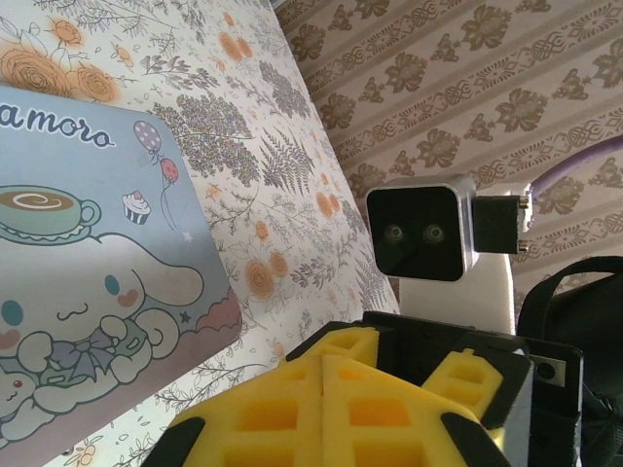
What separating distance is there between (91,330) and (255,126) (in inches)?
14.12

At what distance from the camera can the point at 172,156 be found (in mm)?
203

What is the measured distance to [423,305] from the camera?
0.176 metres

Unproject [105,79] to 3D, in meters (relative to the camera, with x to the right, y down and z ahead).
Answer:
(-0.157, -0.116, 0.282)

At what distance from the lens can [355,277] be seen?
0.546m

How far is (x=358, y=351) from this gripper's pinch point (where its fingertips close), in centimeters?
4.9

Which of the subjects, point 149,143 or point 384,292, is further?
point 384,292

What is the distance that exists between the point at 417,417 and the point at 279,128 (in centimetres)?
48.5

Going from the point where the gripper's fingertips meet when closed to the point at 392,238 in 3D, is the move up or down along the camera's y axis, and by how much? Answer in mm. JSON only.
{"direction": "up", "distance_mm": 32}

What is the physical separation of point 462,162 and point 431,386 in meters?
0.583

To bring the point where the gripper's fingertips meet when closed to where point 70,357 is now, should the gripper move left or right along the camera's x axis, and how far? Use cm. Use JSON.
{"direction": "left", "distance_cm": 8.4}

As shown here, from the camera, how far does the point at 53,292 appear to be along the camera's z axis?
0.423 feet

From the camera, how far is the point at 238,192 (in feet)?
1.239

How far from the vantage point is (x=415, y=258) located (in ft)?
0.529

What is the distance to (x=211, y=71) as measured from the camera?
41.5 centimetres

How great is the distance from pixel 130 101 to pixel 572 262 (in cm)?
64.0

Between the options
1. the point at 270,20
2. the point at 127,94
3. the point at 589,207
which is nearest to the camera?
the point at 127,94

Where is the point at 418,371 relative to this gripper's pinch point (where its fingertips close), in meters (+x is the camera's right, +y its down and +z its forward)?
(0.042, 0.024, 0.067)

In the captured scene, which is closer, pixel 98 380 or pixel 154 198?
pixel 98 380

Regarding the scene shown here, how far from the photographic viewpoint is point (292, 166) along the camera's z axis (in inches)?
19.81

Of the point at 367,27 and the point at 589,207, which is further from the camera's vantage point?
the point at 367,27

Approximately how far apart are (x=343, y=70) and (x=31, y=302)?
665mm

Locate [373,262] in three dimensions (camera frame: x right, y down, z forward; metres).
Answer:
(0.098, 0.047, 0.635)

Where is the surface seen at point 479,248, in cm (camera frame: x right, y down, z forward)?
(6.6, 0.6, 15.1)

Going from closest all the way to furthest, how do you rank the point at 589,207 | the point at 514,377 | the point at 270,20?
the point at 514,377 < the point at 589,207 < the point at 270,20

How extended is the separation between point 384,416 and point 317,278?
380 millimetres

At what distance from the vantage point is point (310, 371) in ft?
0.267
